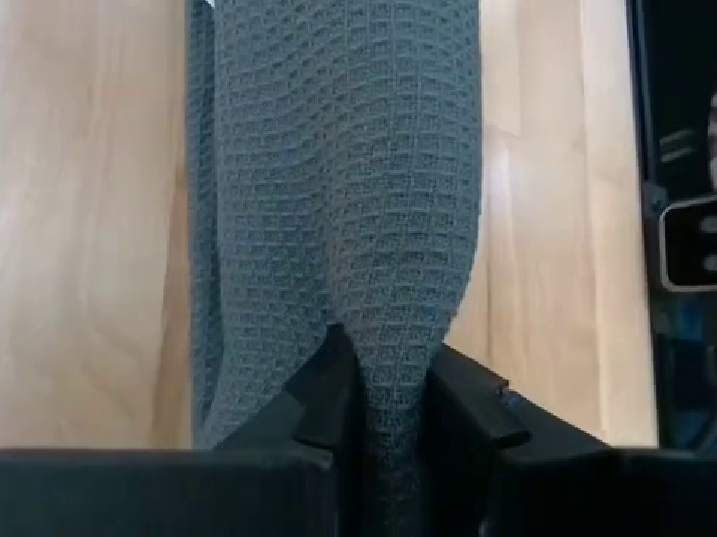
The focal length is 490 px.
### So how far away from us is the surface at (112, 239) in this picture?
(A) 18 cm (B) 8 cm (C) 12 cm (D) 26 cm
C

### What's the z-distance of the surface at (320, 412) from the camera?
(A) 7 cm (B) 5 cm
A

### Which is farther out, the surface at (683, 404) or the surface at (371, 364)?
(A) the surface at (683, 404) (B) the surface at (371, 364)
A

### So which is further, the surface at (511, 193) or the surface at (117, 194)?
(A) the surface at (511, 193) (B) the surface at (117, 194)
A

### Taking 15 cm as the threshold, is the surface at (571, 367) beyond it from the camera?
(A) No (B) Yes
B

